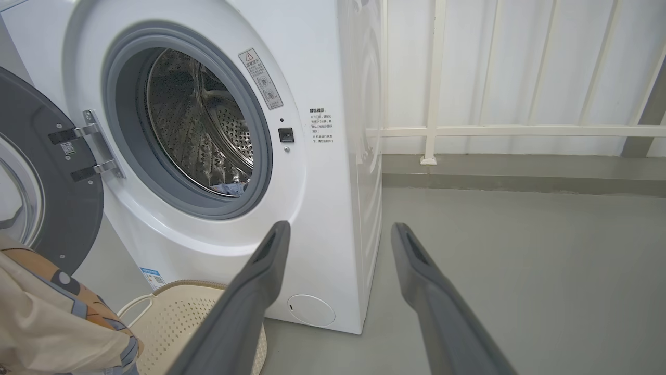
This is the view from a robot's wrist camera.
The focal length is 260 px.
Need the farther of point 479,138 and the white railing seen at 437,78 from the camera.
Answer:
point 479,138
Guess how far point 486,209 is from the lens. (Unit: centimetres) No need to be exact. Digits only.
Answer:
90
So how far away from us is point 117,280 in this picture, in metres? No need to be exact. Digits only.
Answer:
0.77
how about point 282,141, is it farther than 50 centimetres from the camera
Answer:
No.
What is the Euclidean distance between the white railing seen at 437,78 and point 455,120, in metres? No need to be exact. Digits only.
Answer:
0.20
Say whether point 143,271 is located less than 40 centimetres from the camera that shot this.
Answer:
No.
